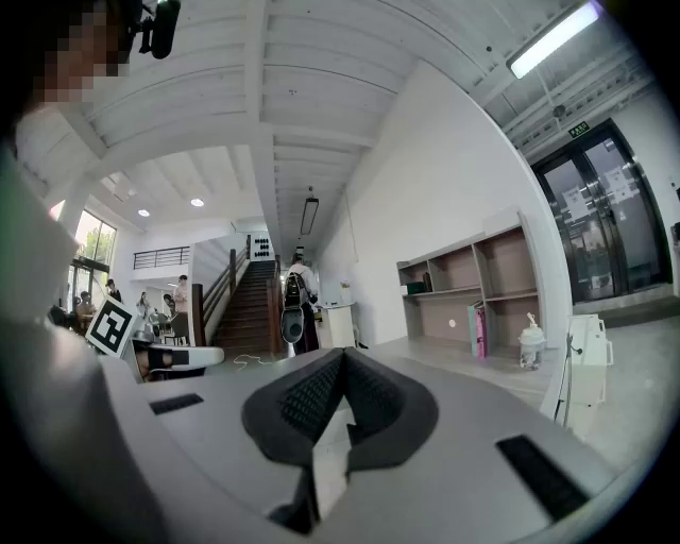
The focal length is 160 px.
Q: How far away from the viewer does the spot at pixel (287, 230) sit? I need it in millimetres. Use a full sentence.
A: Along the camera's viewing axis, the spot at pixel (287, 230) is 3774 mm out.
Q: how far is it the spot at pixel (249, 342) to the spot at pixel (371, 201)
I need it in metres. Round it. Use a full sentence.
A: The distance from the spot at pixel (249, 342) to the spot at pixel (371, 201) is 3.32 m.
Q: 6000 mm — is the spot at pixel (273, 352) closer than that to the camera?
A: yes
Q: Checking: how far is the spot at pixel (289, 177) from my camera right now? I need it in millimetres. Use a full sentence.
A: Relative to the camera, the spot at pixel (289, 177) sits at a depth of 2142 mm.
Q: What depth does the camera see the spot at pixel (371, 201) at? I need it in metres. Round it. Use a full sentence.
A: The spot at pixel (371, 201) lies at roughly 1.79 m from the camera.
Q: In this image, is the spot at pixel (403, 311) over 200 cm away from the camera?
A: no
